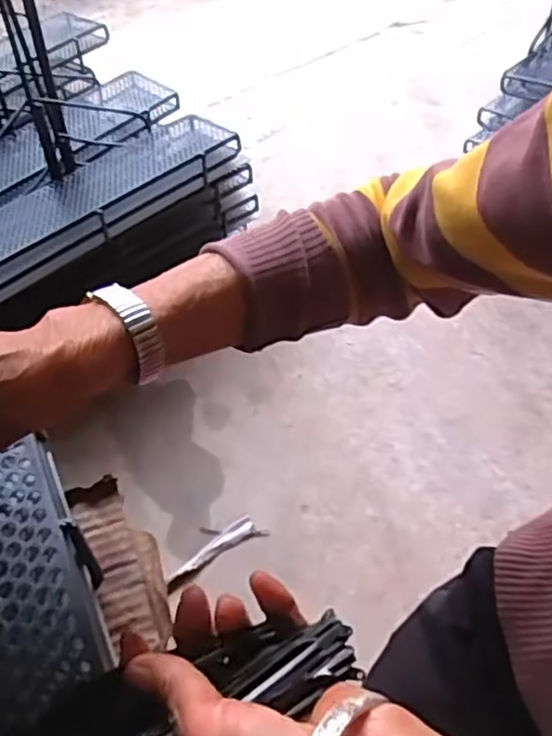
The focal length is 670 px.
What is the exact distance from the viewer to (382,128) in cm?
179.9

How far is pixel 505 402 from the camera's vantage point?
4.037ft

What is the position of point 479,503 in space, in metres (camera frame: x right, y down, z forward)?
(0.310, 0.199, 1.138)

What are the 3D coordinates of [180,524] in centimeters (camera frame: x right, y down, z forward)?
(-15.4, 23.6, 108.7)

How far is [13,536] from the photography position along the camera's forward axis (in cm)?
37.1

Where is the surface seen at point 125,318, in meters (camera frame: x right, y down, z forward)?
(-0.074, -0.025, 0.319)

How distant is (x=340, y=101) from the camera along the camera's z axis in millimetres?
1837

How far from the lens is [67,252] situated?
103.2 centimetres

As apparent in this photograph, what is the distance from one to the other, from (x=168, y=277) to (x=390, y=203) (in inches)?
5.12

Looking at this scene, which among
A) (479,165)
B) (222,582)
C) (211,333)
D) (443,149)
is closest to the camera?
(479,165)

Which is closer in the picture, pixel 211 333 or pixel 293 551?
pixel 211 333

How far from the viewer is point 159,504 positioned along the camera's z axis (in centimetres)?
109.8

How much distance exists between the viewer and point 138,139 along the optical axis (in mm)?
1211

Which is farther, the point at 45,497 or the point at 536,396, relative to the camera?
the point at 536,396

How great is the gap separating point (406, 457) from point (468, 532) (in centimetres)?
14.1

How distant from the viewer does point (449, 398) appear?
1.227 metres

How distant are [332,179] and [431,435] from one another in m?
0.766

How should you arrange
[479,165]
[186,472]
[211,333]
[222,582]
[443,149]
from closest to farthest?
1. [479,165]
2. [211,333]
3. [222,582]
4. [186,472]
5. [443,149]

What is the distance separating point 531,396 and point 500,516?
0.227 metres

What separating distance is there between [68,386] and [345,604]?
812 millimetres

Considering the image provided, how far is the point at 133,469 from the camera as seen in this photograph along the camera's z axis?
1119 mm

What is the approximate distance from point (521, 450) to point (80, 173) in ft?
2.907
